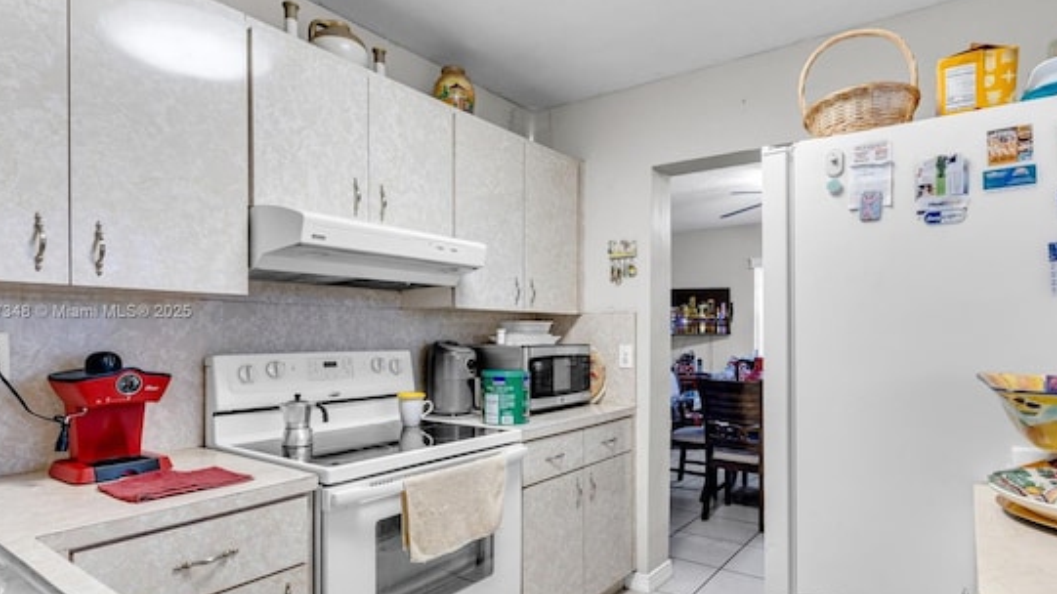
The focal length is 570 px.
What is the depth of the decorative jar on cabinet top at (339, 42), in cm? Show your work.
Endpoints: (307, 28), (370, 55)
Physical size ≈ 23.4 cm
Size in pixels = √((370 - 307)² + (55 - 28)²) = 69 px
Distance from the camera = focal length · physical size / size in pixels = 570 · 23.4 / 69 = 193.3 cm
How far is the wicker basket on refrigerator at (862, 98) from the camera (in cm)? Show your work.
Endpoints: (796, 88), (920, 89)
Physical size ≈ 31.3 cm
Size in pixels = √((920 - 796)² + (89 - 88)²) = 124 px
Distance from the camera = focal length · physical size / size in pixels = 570 · 31.3 / 124 = 143.9 cm
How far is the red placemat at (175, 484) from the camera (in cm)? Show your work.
Endpoints: (104, 494), (236, 472)
Physical size ≈ 31.2 cm
Size in pixels = √((236 - 104)² + (494 - 472)²) = 134 px
Distance from the camera = focal length · physical size / size in pixels = 570 · 31.2 / 134 = 132.7 cm
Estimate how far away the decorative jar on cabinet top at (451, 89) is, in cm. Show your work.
Endpoints: (434, 84), (475, 103)
Physical size ≈ 19.3 cm
Size in pixels = √((475 - 434)² + (103 - 84)²) = 45 px
Distance from the camera = focal length · physical size / size in pixels = 570 · 19.3 / 45 = 244.5 cm
